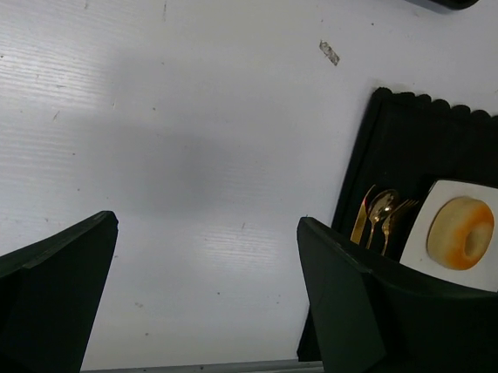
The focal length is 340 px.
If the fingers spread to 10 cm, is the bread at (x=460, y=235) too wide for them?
nope
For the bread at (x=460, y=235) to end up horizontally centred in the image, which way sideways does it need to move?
left
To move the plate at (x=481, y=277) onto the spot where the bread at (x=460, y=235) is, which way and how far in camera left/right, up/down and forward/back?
left 9.0 cm, then up 7.4 cm, then back 8.1 cm
